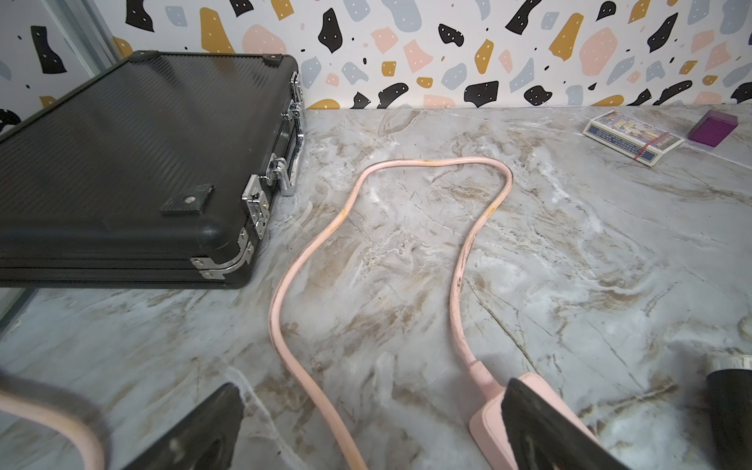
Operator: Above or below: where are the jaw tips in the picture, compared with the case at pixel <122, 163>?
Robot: Below
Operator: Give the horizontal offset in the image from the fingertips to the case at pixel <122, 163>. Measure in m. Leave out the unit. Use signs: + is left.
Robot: 0.177
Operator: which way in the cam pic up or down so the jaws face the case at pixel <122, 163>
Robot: up
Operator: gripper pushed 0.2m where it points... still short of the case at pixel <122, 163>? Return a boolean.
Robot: False
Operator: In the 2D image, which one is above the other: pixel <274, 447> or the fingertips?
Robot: The fingertips
